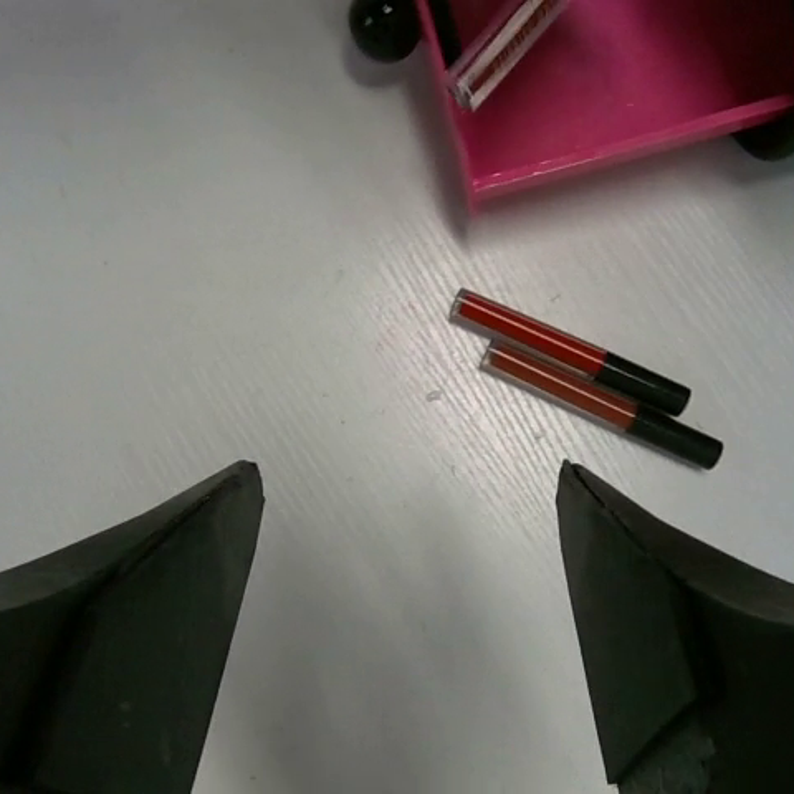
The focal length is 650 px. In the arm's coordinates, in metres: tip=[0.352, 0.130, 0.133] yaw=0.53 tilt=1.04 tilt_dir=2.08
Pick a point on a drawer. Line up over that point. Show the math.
Drawer: at (634, 91)
Spot straight below the gripper: (409, 491)
Offset right in the picture ≈ 0.093 m
Offset up in the picture ≈ 0.171 m
Picture right, in the arm's axes = (cos(yaw), sin(yaw)) = (cos(0.53), sin(0.53)) = (0.863, 0.506)
Picture up, in the arm's axes = (-sin(yaw), cos(yaw)) = (-0.506, 0.863)
Move = offset right × picture right + offset up × picture up = 0.093 × (0.863, 0.506) + 0.171 × (-0.506, 0.863) = (-0.006, 0.195) m
Goal = tip + move = (0.352, 0.130) + (-0.006, 0.195) = (0.346, 0.325) m
Distance to move = √((-0.006)² + 0.195²) = 0.195 m
Lined up before the move (within 0.02 m)? 0.195 ≥ 0.02, so no
